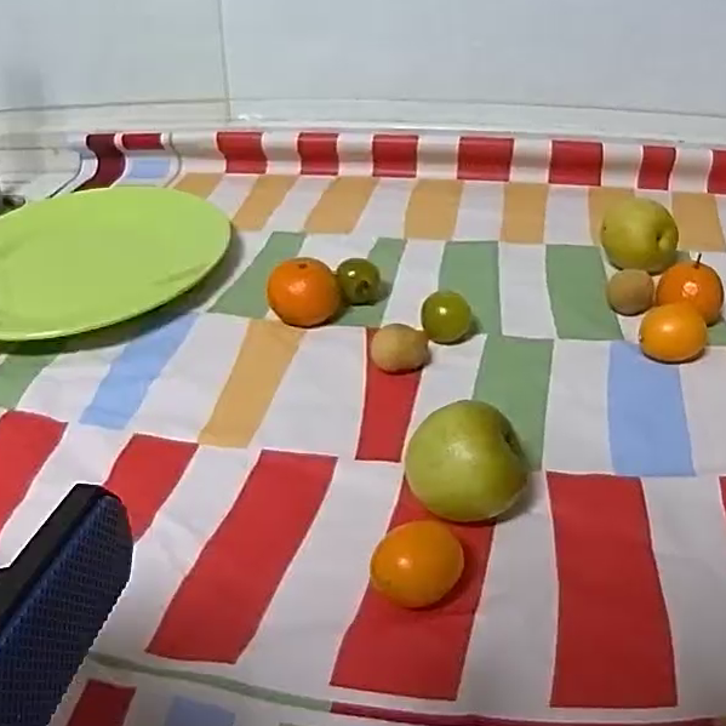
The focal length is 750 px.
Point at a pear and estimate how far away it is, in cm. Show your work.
Position in the image: (638, 233)
Opposite edges: (597, 229), (679, 240)
Size in the image = sqrt((679 - 597)^2 + (240 - 229)^2) = 83 px
True size ≈ 5.4 cm
Distance from the camera = focal length * true size / size in the image = 750 * 5.4 / 83 = 48.8 cm
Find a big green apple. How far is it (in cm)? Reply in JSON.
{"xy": [468, 462], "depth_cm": 28.0}
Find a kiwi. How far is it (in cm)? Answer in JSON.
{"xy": [400, 347], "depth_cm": 38.3}
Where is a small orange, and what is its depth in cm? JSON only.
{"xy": [418, 564], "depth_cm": 25.1}
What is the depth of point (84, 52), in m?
0.624
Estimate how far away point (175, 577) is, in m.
0.267
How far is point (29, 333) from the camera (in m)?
0.380
